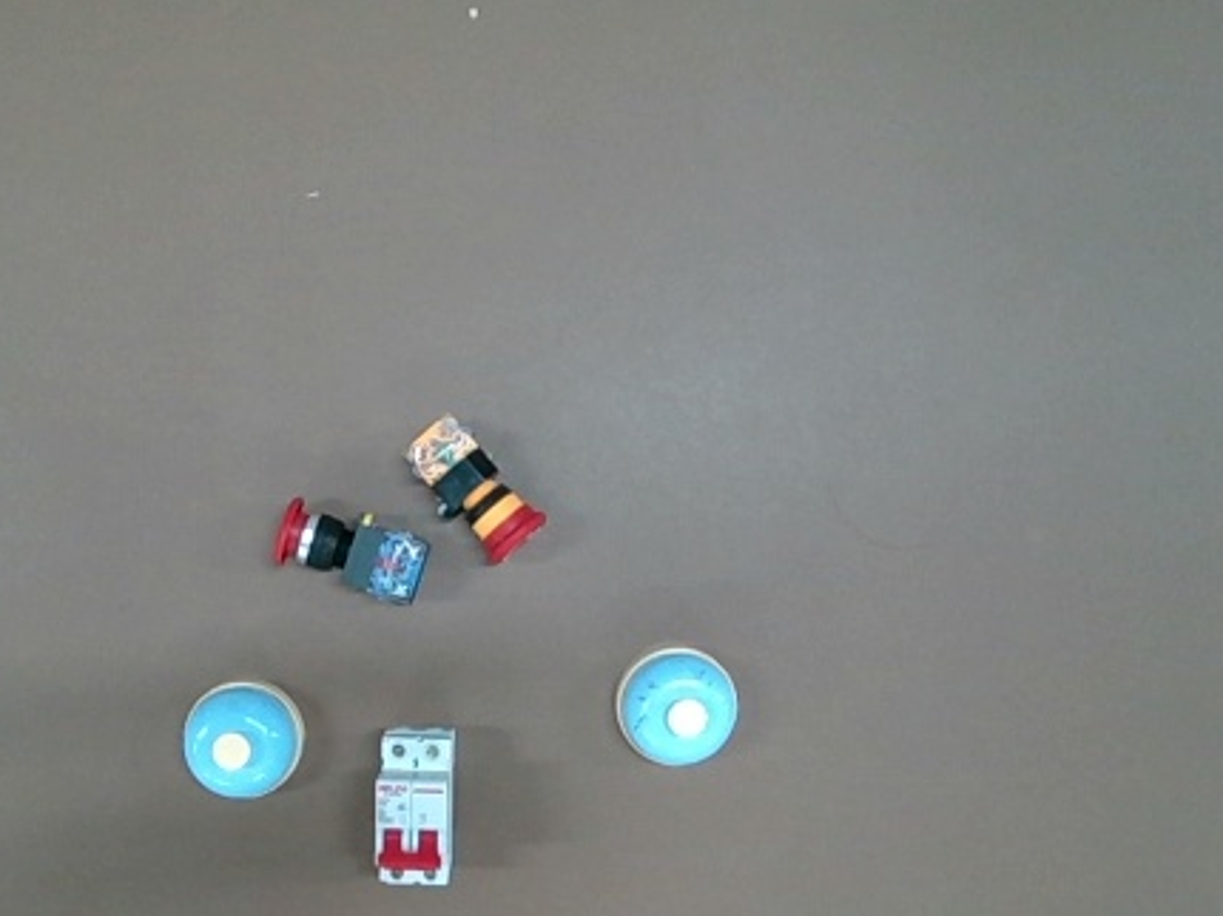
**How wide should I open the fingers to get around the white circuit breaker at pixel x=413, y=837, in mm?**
roughly 36 mm

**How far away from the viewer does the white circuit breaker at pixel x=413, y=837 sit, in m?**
roughly 0.541 m

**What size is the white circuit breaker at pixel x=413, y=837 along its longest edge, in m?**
roughly 0.077 m

